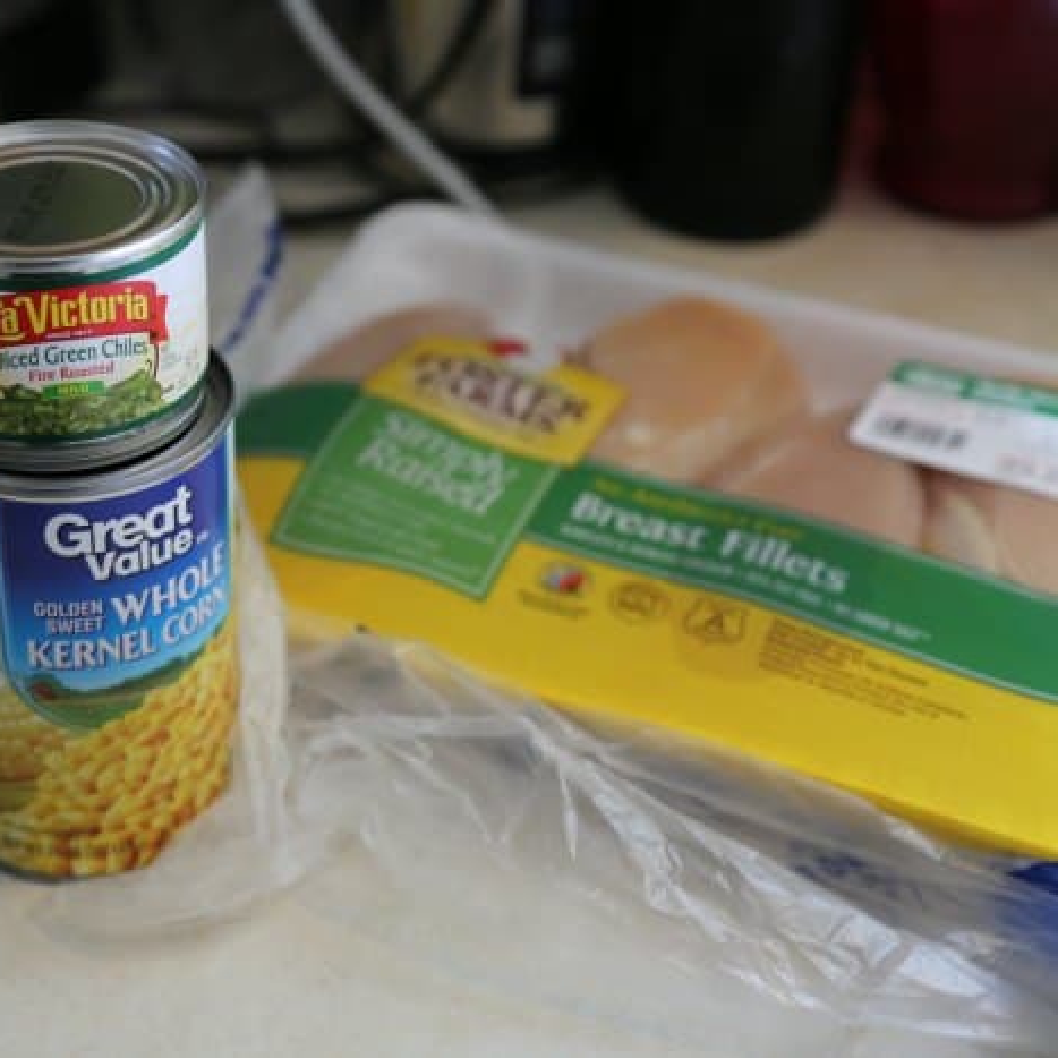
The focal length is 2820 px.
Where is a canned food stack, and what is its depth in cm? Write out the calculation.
Pixel: (69, 490)
Endpoints: (41, 123), (96, 871)
Size in pixels = √((96 − 41)² + (871 − 123)²) = 750 px
Physical size ≈ 16.6 cm
Depth = focal length × physical size / size in pixels = 2820 × 16.6 / 750 = 62.4 cm
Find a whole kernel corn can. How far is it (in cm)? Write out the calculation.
Pixel: (78, 644)
Endpoints: (69, 875), (87, 472)
Size in pixels = √((87 − 69)² + (875 − 472)²) = 403 px
Physical size ≈ 9.2 cm
Depth = focal length × physical size / size in pixels = 2820 × 9.2 / 403 = 64.4 cm
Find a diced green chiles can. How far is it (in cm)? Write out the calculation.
Pixel: (53, 288)
Endpoints: (21, 125), (89, 465)
Size in pixels = √((89 − 21)² + (465 − 125)²) = 347 px
Physical size ≈ 7.4 cm
Depth = focal length × physical size / size in pixels = 2820 × 7.4 / 347 = 60.1 cm
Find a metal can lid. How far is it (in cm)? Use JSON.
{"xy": [44, 200], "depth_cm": 62.0}
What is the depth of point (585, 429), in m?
0.774
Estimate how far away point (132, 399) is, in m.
0.609
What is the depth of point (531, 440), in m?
0.770
